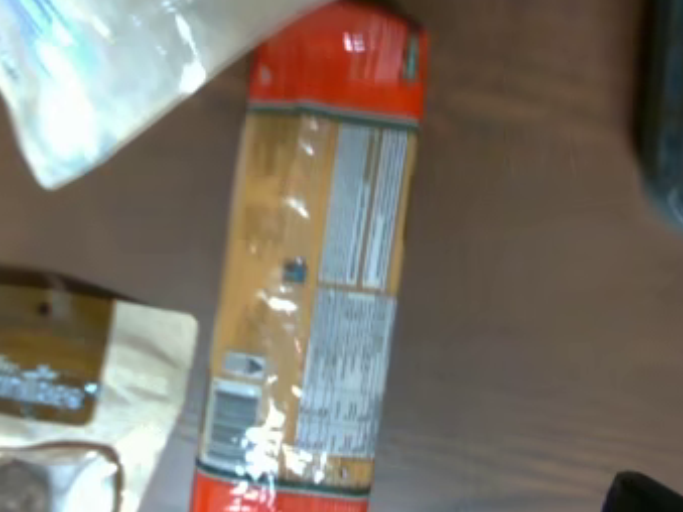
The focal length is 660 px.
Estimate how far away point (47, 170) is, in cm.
34.4
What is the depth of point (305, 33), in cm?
30.6
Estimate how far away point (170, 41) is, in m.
0.318
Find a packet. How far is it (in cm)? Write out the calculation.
Pixel: (337, 81)
Opposite edges: (224, 286), (394, 310)
Size in pixels = sqrt((394 - 224)**2 + (310 - 286)**2) = 172 px
Physical size ~ 8.3 cm
Distance = focal length * physical size / size in pixels = 660 * 8.3 / 172 = 31.8 cm
